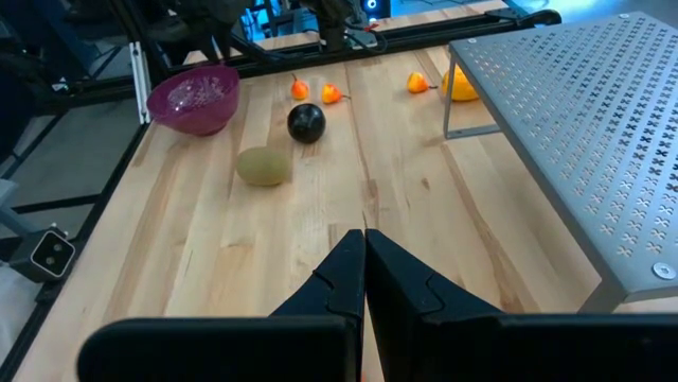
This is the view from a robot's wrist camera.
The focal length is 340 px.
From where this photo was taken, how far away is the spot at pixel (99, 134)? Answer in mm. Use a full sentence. The spot at pixel (99, 134) appears at a camera distance of 2176 millimetres.
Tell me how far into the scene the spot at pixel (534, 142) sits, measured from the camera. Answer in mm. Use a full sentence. The scene depth at the spot at pixel (534, 142) is 267 millimetres.
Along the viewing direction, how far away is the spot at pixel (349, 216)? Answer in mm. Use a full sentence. Measured from the camera, the spot at pixel (349, 216) is 416 millimetres away.
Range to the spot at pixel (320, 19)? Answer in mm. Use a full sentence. The range from the camera to the spot at pixel (320, 19) is 649 millimetres.
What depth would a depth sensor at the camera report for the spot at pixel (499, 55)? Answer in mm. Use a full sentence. Seen from the camera, the spot at pixel (499, 55) lies at a depth of 364 millimetres.
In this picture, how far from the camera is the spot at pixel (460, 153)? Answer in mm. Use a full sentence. The distance between the lens and the spot at pixel (460, 153) is 465 millimetres.
